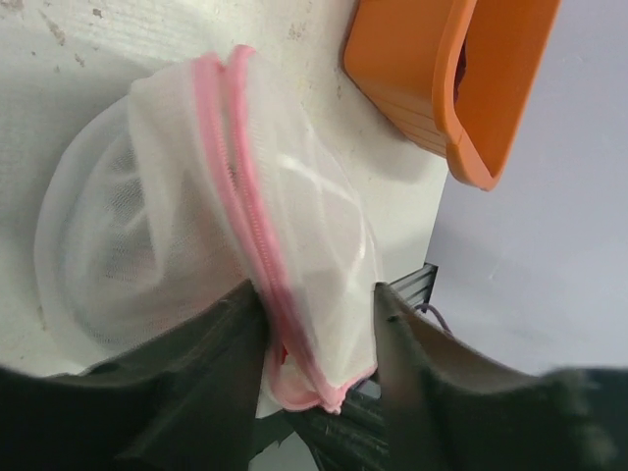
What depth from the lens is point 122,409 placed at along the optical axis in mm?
49

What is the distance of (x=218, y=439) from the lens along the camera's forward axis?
0.271 ft

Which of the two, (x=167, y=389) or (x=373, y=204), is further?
(x=373, y=204)

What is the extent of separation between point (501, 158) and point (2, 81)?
1.533 feet

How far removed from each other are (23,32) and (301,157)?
124 millimetres

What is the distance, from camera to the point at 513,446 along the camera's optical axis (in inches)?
1.34

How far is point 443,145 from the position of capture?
15.51 inches

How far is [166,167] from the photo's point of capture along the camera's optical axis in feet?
0.48

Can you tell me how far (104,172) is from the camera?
0.19 meters

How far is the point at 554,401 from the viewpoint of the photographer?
0.099 ft

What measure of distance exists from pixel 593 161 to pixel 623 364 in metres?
0.31

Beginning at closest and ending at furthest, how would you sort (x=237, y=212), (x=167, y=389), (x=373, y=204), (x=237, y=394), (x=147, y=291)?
(x=167, y=389), (x=237, y=394), (x=237, y=212), (x=147, y=291), (x=373, y=204)

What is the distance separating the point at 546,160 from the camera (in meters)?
0.64

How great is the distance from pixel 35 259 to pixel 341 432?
0.16m

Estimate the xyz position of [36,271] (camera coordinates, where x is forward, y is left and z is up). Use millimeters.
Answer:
(204, 130, -17)

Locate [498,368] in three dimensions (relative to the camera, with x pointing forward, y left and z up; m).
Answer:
(0.075, -0.033, -0.024)

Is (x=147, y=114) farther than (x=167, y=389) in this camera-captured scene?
Yes

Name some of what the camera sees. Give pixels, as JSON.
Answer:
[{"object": "bag", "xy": [144, 216]}]
